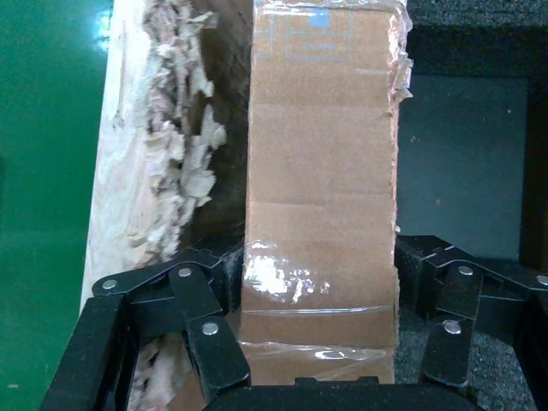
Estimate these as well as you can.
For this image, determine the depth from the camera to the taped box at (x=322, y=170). 13.0 centimetres
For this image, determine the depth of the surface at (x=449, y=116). 35.1 centimetres
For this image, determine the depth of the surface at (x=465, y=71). 33.8 centimetres
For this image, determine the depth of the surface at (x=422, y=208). 35.9 centimetres
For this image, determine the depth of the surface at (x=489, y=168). 34.8 centimetres
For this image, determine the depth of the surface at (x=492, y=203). 34.9 centimetres
